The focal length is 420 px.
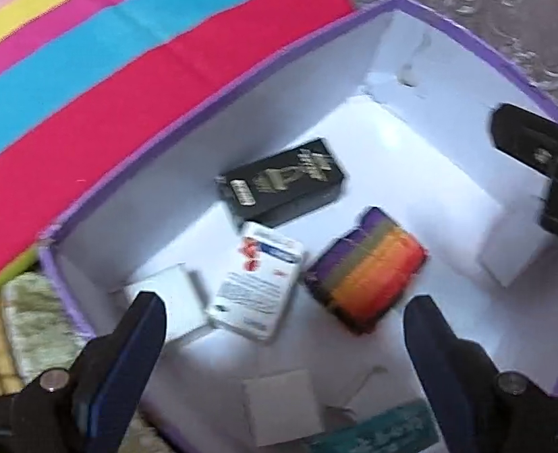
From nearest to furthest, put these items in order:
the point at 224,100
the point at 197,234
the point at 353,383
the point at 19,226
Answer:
the point at 19,226
the point at 224,100
the point at 353,383
the point at 197,234

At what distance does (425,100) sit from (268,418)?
0.28m

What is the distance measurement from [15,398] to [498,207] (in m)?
0.37

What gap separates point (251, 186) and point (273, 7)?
0.424 feet

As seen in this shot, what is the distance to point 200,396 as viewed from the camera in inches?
9.78

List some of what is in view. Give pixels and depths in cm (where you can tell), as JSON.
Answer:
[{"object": "black box", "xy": [280, 180], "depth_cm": 28.3}, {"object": "large white box", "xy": [516, 247]}, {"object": "red-and-white medicine box", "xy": [256, 284], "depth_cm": 25.2}, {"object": "teal box", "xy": [372, 443], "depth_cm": 19.8}, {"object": "rainbow-striped box", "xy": [368, 271], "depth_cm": 27.0}, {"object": "patterned rug", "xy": [23, 327], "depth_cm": 15.3}]

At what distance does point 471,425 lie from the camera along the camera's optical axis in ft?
0.22

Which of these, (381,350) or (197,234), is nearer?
(381,350)

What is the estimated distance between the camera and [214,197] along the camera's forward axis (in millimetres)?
299

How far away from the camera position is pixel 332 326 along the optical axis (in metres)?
0.28

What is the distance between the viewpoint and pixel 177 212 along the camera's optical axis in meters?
0.27

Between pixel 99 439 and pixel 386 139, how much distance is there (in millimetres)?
337

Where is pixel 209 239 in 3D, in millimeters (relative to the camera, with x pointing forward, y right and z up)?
(301, -51, -10)

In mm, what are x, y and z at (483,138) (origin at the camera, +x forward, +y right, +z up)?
(311, 170, 71)

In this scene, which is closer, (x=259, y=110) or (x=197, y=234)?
(x=259, y=110)

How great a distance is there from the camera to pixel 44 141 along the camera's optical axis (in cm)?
20.6

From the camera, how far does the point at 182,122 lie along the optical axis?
0.21 metres

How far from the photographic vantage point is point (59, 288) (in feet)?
0.55
